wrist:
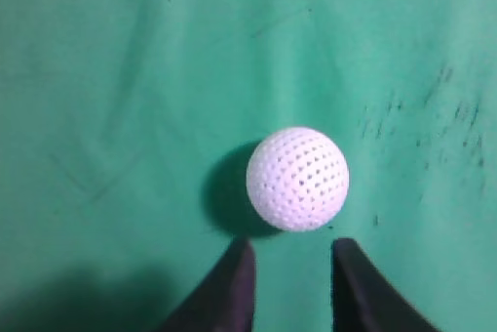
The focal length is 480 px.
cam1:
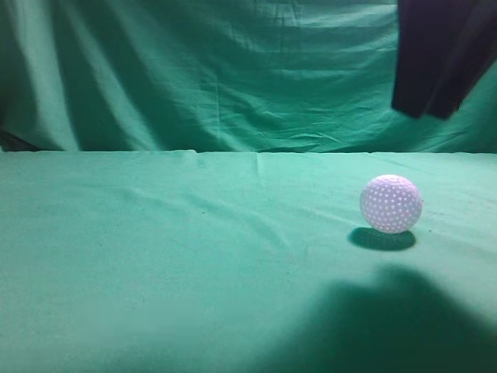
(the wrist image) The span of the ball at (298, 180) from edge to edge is 4.0 cm.
